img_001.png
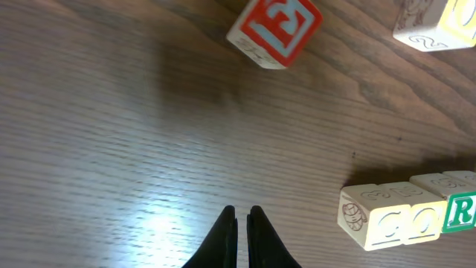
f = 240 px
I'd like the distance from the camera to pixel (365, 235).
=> Roughly 5.9 inches
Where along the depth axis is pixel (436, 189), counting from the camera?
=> Roughly 6.5 inches
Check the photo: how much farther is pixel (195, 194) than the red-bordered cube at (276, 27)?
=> Roughly 1.7 inches
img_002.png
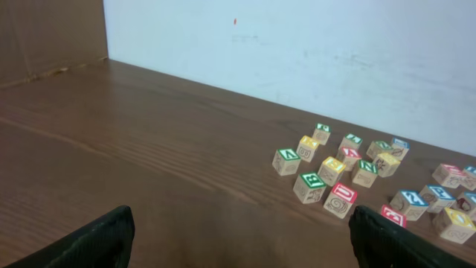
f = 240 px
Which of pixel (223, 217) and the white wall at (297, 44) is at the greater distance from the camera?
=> The white wall at (297, 44)
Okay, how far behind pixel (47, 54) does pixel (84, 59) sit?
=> Roughly 3.7 inches
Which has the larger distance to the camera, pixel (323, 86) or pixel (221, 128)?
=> Pixel (323, 86)
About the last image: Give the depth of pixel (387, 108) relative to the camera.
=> Roughly 22.1 inches
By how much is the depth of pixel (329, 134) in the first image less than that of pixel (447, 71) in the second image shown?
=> 13.3 inches
